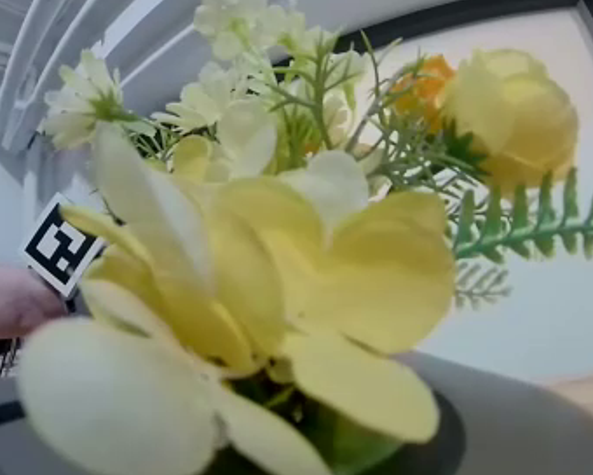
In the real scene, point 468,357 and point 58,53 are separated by 2187 mm, point to point.
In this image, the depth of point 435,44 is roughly 763 mm.
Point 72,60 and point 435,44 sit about 1661 mm from each other.
